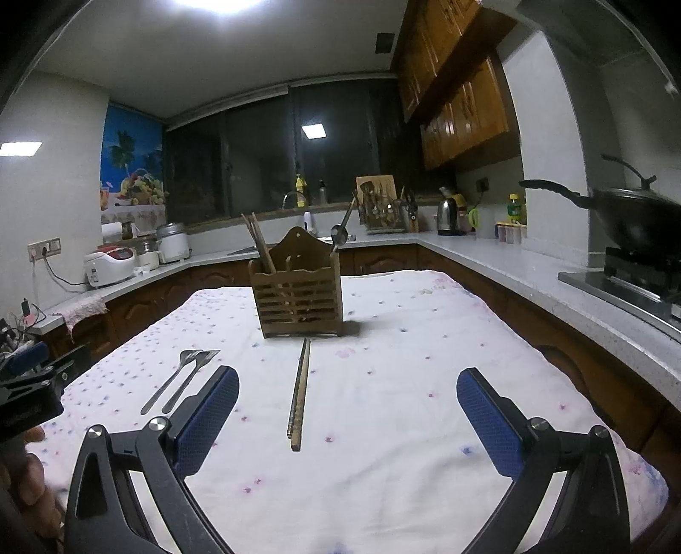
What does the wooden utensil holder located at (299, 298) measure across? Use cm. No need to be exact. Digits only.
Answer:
15
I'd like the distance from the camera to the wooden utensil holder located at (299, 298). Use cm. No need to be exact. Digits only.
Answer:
43
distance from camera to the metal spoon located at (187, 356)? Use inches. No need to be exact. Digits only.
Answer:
15
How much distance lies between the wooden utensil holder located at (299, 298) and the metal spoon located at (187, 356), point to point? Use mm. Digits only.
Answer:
221
